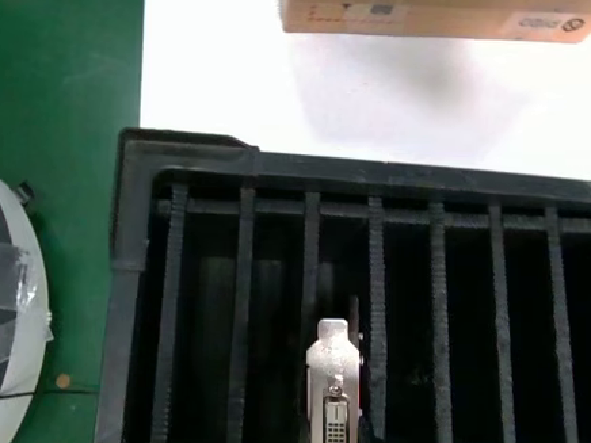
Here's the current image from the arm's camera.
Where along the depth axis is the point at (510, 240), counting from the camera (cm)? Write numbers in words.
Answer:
thirty-five centimetres
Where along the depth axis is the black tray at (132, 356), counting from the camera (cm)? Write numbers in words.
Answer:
twenty-eight centimetres
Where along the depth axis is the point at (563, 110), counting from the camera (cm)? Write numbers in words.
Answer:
fifty-two centimetres
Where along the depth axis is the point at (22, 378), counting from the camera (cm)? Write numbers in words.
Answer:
eighty-six centimetres
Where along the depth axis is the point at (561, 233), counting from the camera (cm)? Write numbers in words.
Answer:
thirty-five centimetres
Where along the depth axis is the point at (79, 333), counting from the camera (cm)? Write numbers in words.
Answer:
one hundred three centimetres
